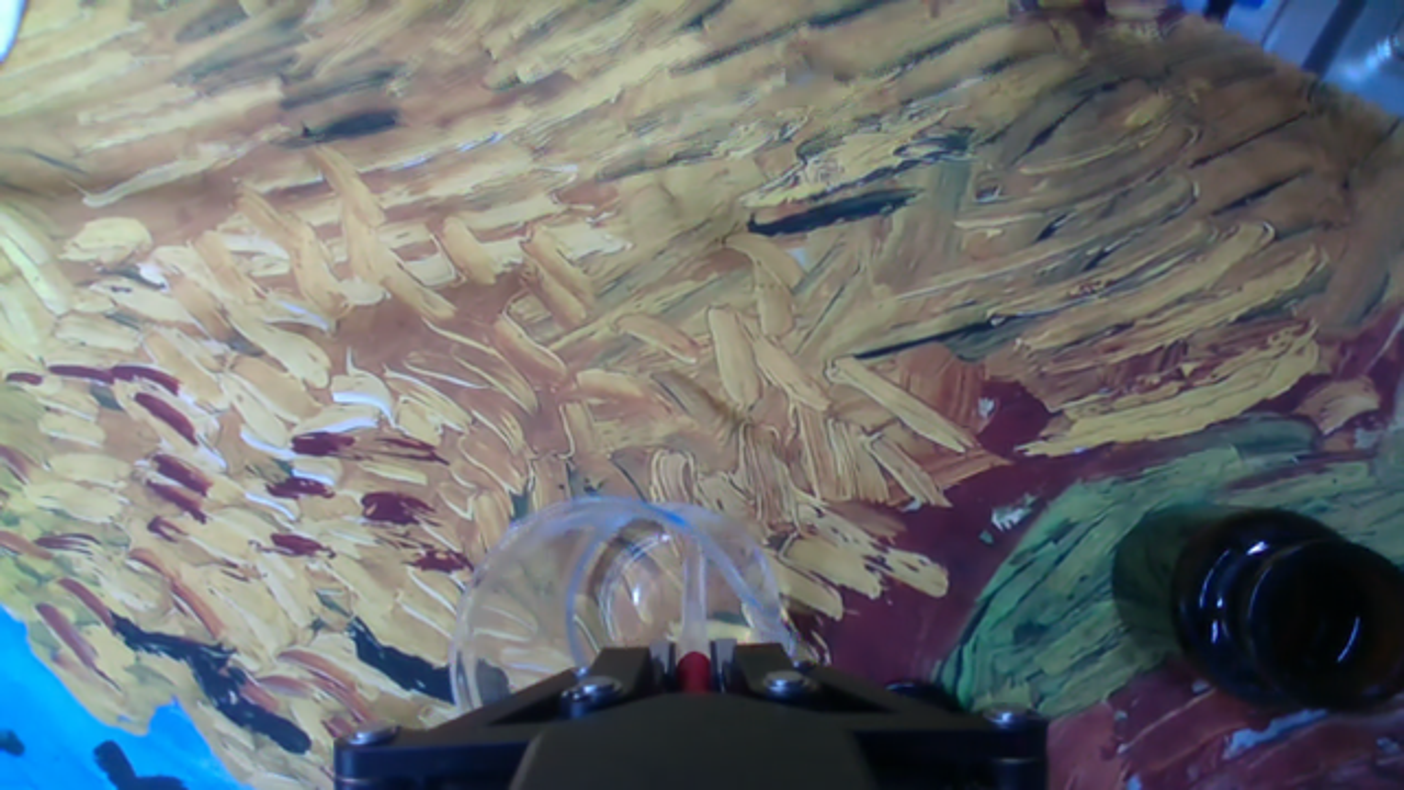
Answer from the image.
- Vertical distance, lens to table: 0.370 metres
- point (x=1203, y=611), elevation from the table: 0.079 metres
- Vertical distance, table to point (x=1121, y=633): 0.000 metres
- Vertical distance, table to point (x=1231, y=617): 0.091 metres
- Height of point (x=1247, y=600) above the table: 0.098 metres
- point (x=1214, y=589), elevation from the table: 0.082 metres
